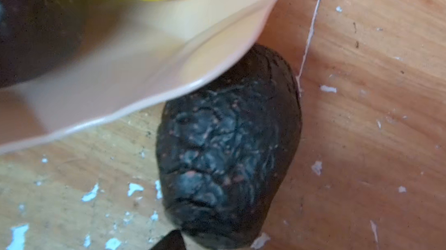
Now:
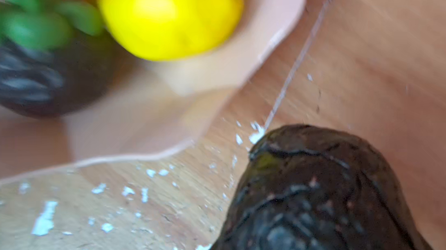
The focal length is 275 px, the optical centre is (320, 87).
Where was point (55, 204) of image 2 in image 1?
[26, 229]
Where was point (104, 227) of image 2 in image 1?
[109, 244]
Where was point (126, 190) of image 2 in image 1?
[132, 188]
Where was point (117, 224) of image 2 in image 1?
[127, 237]
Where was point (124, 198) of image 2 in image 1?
[130, 199]
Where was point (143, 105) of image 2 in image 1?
[139, 58]
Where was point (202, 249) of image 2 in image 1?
hidden
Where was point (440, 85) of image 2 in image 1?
out of view
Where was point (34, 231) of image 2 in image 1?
out of view
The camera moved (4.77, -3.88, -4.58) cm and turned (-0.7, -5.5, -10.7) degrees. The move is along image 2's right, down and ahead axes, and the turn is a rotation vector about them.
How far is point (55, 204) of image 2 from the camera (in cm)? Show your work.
Match in image 1: (26, 229)
Lens distortion: small, but non-square pixels can throw off triangulation
Estimated depth ≈ 18.2 cm
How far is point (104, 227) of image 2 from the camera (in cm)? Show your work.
Match in image 1: (109, 244)
Lens distortion: small, but non-square pixels can throw off triangulation
Estimated depth ≈ 18.3 cm
